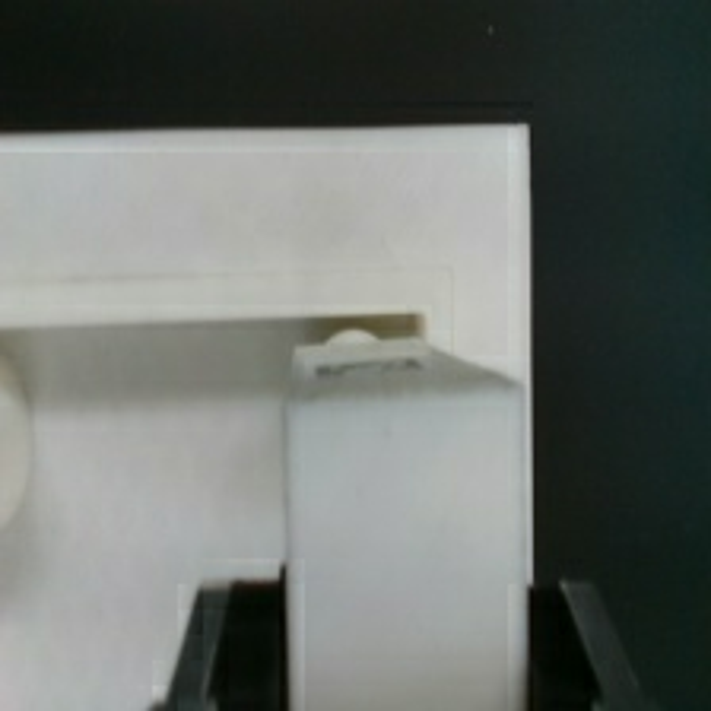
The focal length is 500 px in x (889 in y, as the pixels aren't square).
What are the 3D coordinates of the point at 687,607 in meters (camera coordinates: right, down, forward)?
(0.106, 0.047, 0.163)

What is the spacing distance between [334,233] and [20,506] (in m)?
0.111

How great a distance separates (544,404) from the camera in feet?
0.521

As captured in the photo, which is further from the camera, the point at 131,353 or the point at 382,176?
the point at 131,353

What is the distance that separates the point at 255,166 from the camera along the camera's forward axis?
0.412 ft

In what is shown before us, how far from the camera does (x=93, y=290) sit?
0.127 metres

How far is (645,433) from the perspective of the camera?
16.0 cm

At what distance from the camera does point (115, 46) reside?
152 mm

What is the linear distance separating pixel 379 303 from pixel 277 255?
0.087 feet

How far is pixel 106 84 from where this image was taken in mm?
152

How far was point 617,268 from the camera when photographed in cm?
15.8

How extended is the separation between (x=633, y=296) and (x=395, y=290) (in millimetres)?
83

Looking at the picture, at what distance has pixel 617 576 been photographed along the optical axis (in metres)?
0.162

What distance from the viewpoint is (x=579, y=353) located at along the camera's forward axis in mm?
159

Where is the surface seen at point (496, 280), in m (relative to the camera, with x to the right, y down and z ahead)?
(0.035, -0.010, 0.128)

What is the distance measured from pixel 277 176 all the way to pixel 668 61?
12.3 cm

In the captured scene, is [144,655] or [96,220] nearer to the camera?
[96,220]

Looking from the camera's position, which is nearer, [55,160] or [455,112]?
[55,160]

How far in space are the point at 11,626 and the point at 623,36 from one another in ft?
0.708

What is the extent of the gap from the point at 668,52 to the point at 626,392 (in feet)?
0.199

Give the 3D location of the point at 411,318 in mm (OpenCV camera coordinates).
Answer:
(13, -4, 128)
